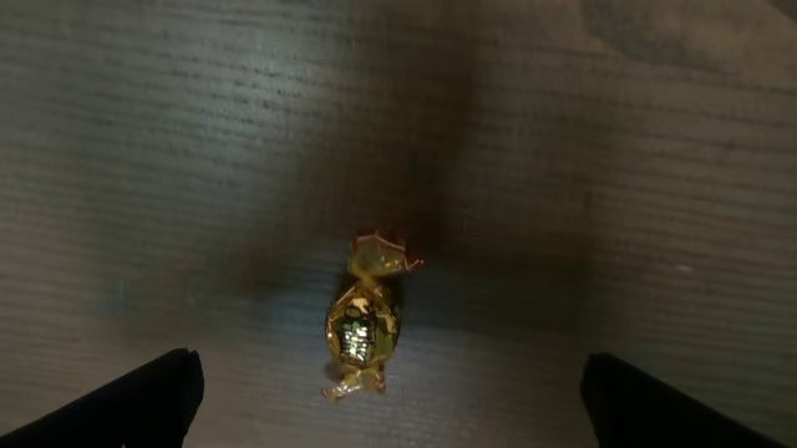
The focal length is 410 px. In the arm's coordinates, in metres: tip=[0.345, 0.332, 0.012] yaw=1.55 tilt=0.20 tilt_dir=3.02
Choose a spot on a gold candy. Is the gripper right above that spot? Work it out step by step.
Gold candy: at (361, 320)
Going straight down, the gripper lands at: (397, 326)
Offset right in the image ≈ -0.009 m
Offset up in the image ≈ 0.002 m
Image right, in the arm's axes = (cos(yaw), sin(yaw)) = (cos(1.55), sin(1.55)) = (0.021, 1.000)
Image up, in the arm's axes = (-sin(yaw), cos(yaw)) = (-1.000, 0.021)
Move = offset right * image right + offset up * image up = -0.009 * (0.021, 1.000) + 0.002 * (-1.000, 0.021) = (-0.002, -0.009) m
New position = tip + move = (0.345, 0.332) + (-0.002, -0.009) = (0.343, 0.323) m
Length of the move = sqrt((-0.002)^2 + (-0.009)^2) = 0.009 m
Lined up (within 0.02 m)? 0.009 < 0.02, so yes
